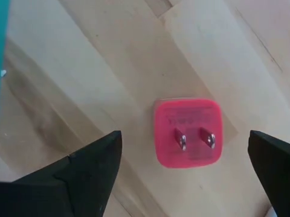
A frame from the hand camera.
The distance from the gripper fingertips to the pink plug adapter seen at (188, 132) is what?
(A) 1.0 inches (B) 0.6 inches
B

